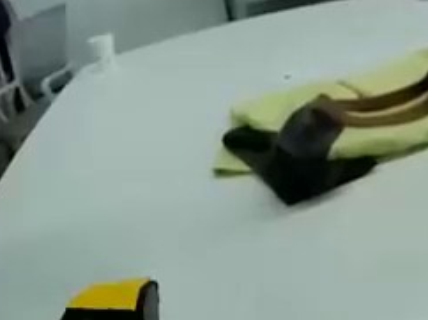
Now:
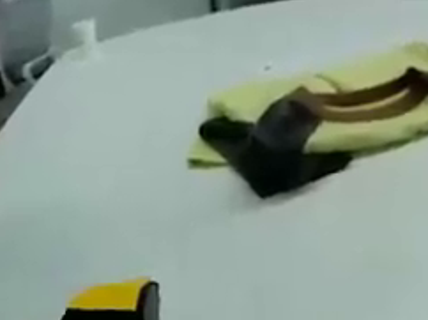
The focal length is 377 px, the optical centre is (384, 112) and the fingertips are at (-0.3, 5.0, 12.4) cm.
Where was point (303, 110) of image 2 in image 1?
[325, 117]
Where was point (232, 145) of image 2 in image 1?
[256, 154]
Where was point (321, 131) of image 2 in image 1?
[344, 138]
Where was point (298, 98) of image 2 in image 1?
[319, 105]
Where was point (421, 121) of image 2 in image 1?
out of view
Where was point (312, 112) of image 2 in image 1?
[334, 119]
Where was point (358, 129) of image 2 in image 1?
[381, 134]
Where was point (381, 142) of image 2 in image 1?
[404, 146]
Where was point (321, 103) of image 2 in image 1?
[342, 109]
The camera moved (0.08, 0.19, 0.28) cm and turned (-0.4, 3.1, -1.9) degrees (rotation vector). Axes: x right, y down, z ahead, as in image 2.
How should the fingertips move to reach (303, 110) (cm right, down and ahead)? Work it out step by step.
Match in image 1: (325, 117)
Lens distortion: small
Without the rotation = (325, 117) rotated by (0.4, -3.1, 1.9) degrees = (304, 112)
Shift in y = 112 − 110 = 2 px, too small to triangulate
Depth by eye ≈ 33.3 cm
Right of the camera = (x − centre x) × depth / focal length = (303 − 384) × 33.3 / 377 = -7.2 cm
Down from the camera = (y − centre y) × depth / focal length = (110 − 112) × 33.3 / 377 = -0.2 cm
Offset = (right, down, depth) − fingertips = (-7.2, -0.2, 33.3) − (-0.3, 5.0, 12.4) = (-6.9, -5.2, 20.9) cm
Would the fingertips close on that exact spot? no
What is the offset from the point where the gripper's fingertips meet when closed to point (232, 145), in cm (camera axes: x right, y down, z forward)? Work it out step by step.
Match in image 1: (256, 154)
Lens distortion: too large to triangulate
Depth by eye ≈ 33.2 cm
Right of the camera ≈ -14.3 cm
Down from the camera ≈ 3.1 cm
Offset = (right, down, depth) − fingertips = (-14.3, 3.1, 33.2) − (-0.3, 5.0, 12.4) = (-14.0, -1.9, 20.8) cm
Would the fingertips close on that exact spot? no
